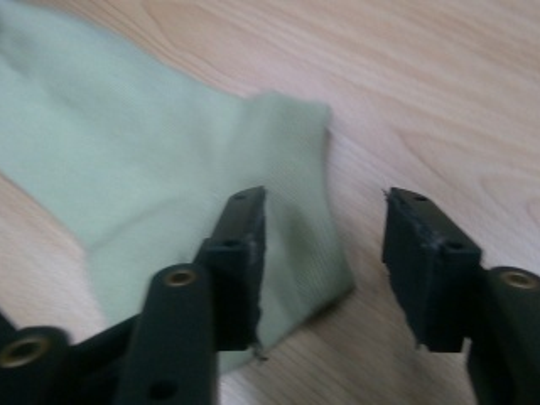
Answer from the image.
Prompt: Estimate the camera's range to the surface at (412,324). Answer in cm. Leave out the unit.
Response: 7.7

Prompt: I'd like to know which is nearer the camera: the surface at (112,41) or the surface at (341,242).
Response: surface at (341,242)

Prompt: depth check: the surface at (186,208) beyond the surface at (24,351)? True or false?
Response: true

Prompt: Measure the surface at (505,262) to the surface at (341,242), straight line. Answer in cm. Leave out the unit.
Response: 5.0

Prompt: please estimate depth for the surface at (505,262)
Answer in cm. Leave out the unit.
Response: 10.7

